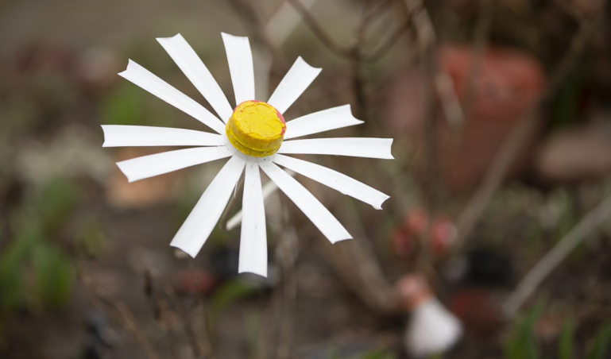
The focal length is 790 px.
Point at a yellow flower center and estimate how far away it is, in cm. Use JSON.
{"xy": [256, 129], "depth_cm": 44.2}
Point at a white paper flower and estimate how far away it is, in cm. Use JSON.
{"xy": [237, 148], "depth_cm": 44.9}
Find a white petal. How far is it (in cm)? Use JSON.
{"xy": [157, 137], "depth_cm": 44.8}
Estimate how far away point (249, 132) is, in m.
0.440
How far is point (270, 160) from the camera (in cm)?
45.8
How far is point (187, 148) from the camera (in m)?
0.447
